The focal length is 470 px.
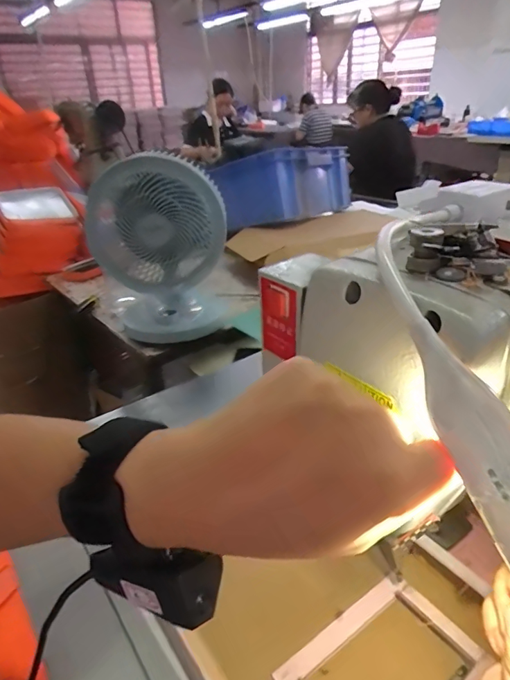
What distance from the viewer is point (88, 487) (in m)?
0.21

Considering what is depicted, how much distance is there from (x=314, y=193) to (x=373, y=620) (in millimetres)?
1073

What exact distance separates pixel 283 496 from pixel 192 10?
5.971 feet

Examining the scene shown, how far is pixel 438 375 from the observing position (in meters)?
0.20

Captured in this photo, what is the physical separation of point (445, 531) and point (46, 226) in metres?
1.17

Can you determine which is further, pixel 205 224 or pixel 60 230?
pixel 60 230

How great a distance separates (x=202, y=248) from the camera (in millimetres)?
804

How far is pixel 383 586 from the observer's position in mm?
363

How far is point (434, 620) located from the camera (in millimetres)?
338

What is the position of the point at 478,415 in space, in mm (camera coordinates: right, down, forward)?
(89, 30, 187)

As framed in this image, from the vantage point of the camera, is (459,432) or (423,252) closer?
(459,432)

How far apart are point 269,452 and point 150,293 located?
690 mm

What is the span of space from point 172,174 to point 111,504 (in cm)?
61.0

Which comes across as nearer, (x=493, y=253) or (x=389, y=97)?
(x=493, y=253)

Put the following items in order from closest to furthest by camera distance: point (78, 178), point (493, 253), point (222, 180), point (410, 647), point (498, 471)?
point (498, 471) < point (493, 253) < point (410, 647) < point (222, 180) < point (78, 178)

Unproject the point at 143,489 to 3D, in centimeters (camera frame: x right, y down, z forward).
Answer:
(-4.8, 6.4, 20.0)

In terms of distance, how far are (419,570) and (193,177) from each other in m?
0.61

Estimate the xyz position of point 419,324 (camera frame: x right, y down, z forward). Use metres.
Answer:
(0.071, -0.007, 0.203)

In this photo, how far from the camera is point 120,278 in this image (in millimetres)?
827

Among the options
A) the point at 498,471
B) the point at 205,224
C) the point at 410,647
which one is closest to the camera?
the point at 498,471

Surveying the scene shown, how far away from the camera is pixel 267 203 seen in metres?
1.17

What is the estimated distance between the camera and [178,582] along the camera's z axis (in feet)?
0.73

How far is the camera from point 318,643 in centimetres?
32.8
